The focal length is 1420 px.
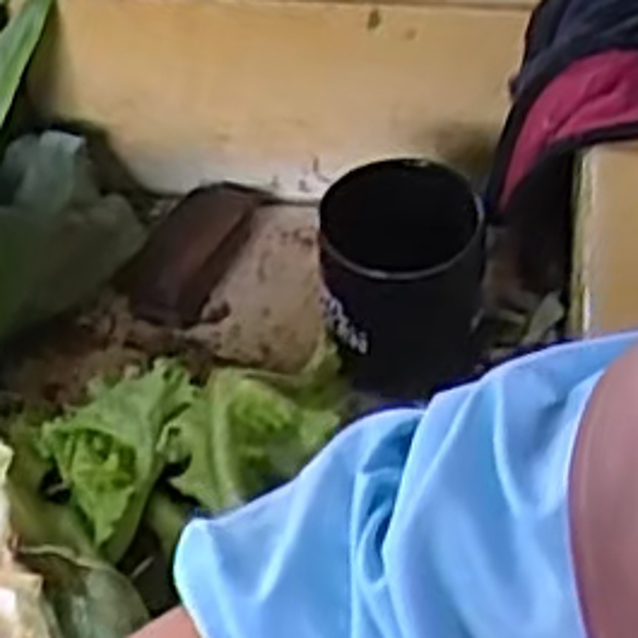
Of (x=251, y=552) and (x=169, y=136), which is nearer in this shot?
(x=251, y=552)

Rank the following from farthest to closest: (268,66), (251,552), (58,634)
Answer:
(268,66)
(58,634)
(251,552)

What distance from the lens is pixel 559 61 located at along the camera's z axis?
666mm

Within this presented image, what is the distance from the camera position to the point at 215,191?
0.814 m

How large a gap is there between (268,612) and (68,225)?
0.439 m

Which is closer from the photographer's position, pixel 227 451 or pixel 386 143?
pixel 227 451

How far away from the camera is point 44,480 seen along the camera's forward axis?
2.224 feet

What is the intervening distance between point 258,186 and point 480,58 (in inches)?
6.16

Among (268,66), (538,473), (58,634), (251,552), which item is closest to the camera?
(538,473)

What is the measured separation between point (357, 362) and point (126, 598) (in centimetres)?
17.1

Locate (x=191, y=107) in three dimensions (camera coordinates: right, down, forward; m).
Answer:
(-0.068, -0.113, 0.776)

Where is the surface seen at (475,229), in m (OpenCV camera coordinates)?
(0.074, -0.042, 0.680)

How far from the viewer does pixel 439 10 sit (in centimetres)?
70.9

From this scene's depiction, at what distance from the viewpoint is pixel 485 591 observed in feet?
1.090

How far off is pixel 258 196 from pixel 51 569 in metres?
0.273

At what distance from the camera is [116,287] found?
2.527 feet

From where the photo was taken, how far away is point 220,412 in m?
0.652

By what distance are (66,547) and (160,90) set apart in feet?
0.839

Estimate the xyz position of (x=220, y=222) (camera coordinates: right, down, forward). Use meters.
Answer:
(-0.054, -0.052, 0.789)

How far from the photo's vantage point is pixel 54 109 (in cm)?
79.1

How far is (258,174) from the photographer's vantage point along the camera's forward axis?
81.0cm

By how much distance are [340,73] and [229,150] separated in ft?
0.282

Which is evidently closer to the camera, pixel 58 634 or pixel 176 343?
pixel 58 634
